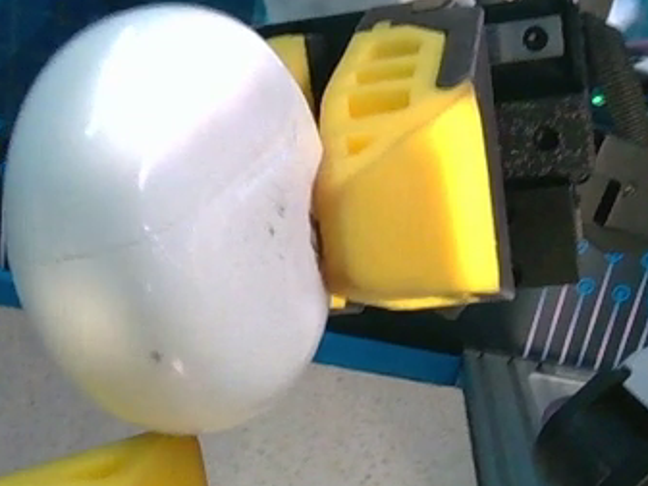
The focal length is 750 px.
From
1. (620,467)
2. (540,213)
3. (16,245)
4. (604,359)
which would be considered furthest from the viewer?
(604,359)

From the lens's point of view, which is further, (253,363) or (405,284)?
(405,284)

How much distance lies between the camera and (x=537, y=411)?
2.105ft

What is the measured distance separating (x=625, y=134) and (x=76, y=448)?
0.415m

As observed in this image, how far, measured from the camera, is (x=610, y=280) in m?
0.688

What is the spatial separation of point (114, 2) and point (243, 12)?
4.23 inches

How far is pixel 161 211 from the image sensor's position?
0.074m

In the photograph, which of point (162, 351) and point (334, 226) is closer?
point (162, 351)

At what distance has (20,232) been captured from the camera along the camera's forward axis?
76 mm

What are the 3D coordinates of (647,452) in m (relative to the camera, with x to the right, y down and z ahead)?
(0.156, 0.102, 0.351)

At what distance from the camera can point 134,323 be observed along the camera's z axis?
0.075 m

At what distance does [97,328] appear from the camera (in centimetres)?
7.5

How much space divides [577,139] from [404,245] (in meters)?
0.076

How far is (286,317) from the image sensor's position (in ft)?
0.293

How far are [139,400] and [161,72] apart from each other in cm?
3.3

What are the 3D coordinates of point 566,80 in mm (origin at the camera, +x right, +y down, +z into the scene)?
(55, -37, 163)

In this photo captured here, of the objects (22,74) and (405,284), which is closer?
(405,284)

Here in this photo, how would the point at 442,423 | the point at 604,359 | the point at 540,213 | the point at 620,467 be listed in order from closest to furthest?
1. the point at 540,213
2. the point at 620,467
3. the point at 442,423
4. the point at 604,359

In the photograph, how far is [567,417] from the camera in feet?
1.287

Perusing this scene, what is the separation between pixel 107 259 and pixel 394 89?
63 millimetres

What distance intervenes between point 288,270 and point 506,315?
652mm

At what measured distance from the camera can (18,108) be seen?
0.686 metres

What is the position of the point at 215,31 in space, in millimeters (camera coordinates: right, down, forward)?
(-12, -24, 86)
